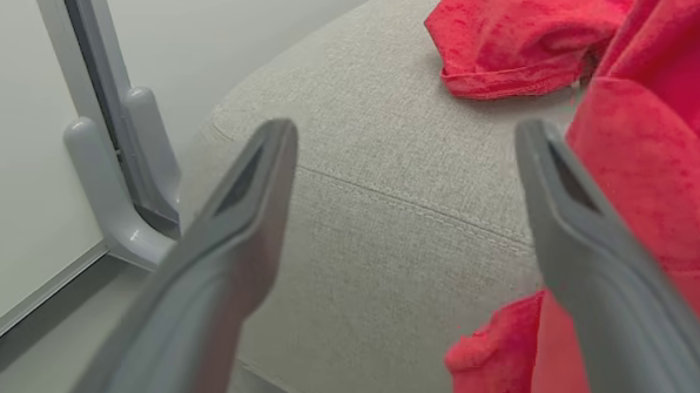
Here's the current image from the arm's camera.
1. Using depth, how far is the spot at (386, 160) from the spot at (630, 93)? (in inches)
9.7 in.
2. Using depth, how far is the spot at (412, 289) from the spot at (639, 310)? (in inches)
11.8 in.
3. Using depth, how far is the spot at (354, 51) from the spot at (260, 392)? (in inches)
15.5 in.
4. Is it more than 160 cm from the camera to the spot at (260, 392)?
No.
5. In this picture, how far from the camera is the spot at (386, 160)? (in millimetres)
384 mm.
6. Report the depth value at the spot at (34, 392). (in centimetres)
72.0 cm.
